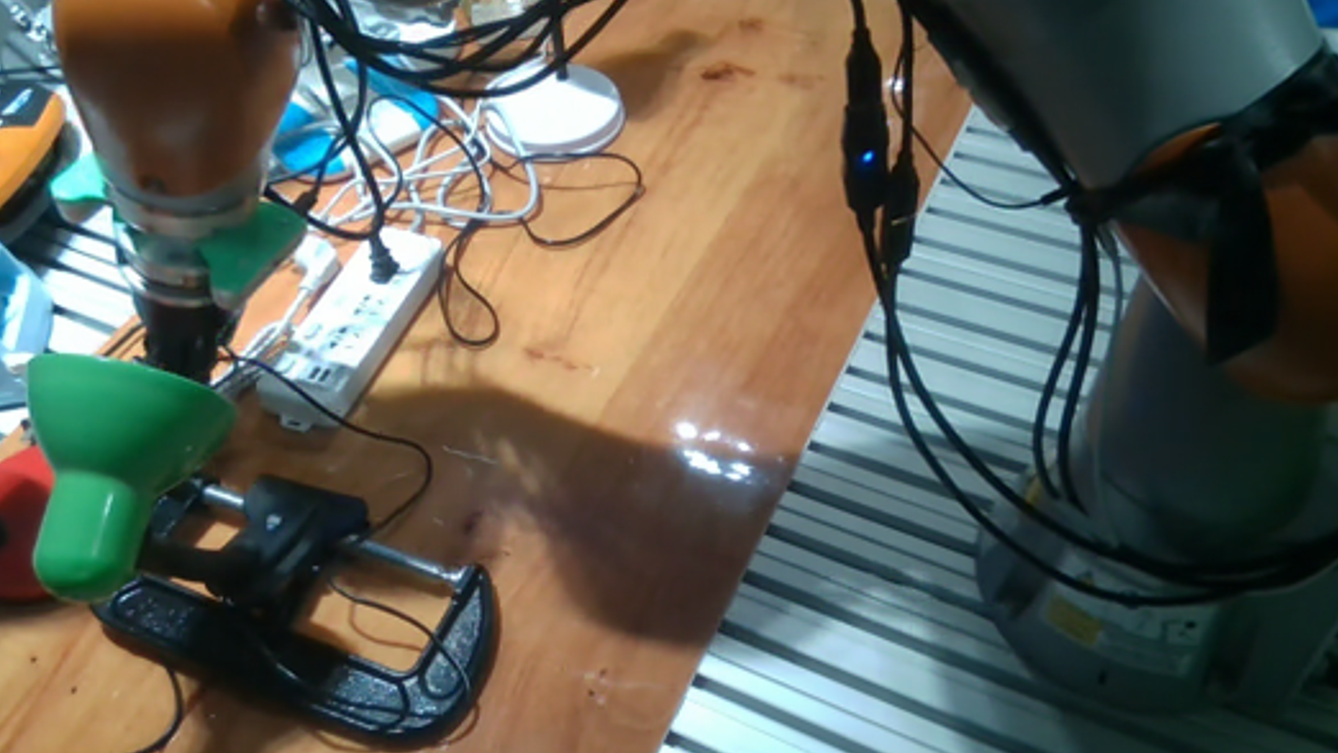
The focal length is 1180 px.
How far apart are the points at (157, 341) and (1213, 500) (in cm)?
70.0
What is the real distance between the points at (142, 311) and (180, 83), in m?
0.263
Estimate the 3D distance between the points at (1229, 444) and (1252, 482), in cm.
2.4
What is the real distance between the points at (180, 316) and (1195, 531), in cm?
66.3
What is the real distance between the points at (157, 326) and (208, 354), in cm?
9.9
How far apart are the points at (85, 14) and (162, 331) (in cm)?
29.2
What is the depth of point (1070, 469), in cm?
71.2
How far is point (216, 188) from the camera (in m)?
0.708
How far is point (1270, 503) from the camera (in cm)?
65.2
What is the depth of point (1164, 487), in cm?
66.3
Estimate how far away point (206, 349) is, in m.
0.936
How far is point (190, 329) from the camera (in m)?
0.837
